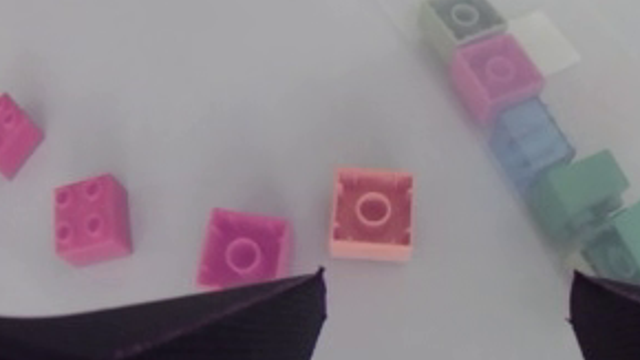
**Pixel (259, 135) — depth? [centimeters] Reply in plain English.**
The depth of pixel (259, 135) is 23.3 cm.

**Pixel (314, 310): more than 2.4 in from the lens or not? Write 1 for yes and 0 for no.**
1

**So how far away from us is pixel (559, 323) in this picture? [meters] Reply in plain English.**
The range from the camera to pixel (559, 323) is 0.186 m.

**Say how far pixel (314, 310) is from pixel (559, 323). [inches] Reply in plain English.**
The distance of pixel (314, 310) from pixel (559, 323) is about 5.1 in.

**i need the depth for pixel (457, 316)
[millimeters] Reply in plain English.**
The depth of pixel (457, 316) is 192 mm.

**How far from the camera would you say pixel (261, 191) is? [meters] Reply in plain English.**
The camera is separated from pixel (261, 191) by 0.222 m.

